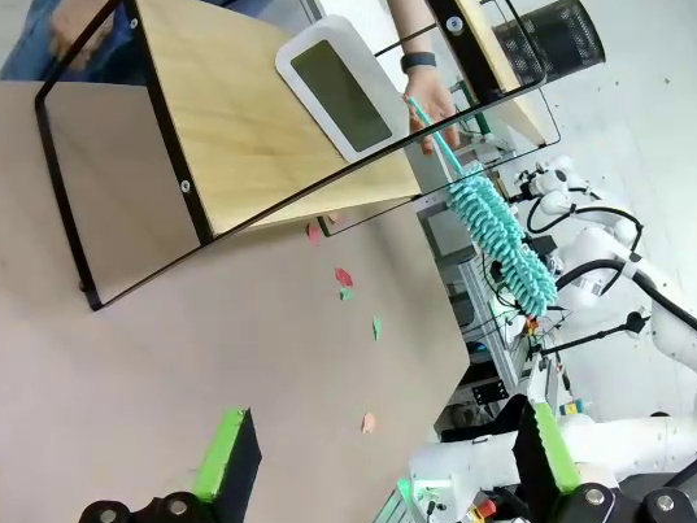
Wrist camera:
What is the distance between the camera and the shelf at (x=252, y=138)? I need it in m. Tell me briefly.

Depth: 0.336 m.

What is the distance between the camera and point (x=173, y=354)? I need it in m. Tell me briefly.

Depth: 0.405 m.

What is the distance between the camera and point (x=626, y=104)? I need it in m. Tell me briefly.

Depth: 2.994 m.

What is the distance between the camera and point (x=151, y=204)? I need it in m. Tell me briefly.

Depth: 0.442 m.

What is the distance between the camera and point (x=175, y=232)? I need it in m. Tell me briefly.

Depth: 0.458 m.

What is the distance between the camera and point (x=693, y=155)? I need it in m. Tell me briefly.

Depth: 2.809 m.

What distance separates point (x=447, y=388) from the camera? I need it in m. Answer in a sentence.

I'd estimate 0.893 m.

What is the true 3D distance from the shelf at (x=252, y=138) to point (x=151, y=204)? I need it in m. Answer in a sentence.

I'd say 0.168 m.

